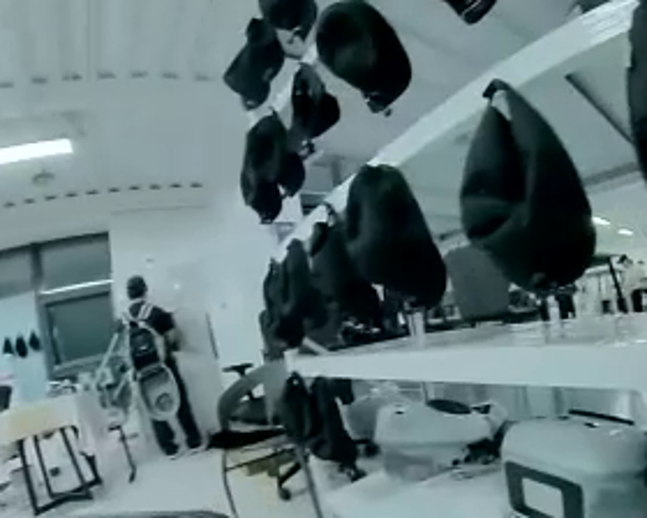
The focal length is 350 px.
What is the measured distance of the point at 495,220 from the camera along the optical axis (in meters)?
0.36

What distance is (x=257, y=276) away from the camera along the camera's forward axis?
417.8cm

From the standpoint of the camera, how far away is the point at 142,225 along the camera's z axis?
12.970 feet

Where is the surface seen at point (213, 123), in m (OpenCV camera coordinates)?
(-1.003, -1.237, 3.320)

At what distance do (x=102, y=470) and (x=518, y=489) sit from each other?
343.0 centimetres

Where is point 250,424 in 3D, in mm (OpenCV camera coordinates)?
(-377, 757, 1564)

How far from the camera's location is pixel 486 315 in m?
1.76

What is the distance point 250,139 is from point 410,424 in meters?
0.97

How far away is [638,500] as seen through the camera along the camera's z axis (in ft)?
1.26

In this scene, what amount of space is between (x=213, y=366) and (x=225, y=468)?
243.2 cm

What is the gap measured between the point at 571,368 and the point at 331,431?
2.122 feet

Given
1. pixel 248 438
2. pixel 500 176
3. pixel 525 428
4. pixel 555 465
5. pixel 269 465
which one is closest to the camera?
pixel 500 176

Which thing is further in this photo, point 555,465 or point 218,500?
point 218,500

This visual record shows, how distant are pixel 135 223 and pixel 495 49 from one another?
3.91 metres

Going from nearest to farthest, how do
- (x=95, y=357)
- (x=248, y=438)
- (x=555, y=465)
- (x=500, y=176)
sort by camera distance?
1. (x=500, y=176)
2. (x=555, y=465)
3. (x=248, y=438)
4. (x=95, y=357)

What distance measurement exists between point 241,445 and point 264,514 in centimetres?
45.2

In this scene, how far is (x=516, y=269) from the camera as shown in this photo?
1.185 ft

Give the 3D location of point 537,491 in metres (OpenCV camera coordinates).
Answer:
(0.432, 0.465, 0.516)

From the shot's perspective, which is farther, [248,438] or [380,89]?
[248,438]

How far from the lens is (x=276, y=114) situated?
107.8cm

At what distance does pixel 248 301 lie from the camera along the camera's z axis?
13.057ft

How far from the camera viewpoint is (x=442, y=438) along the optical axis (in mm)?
926

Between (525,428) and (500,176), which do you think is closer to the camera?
(500,176)
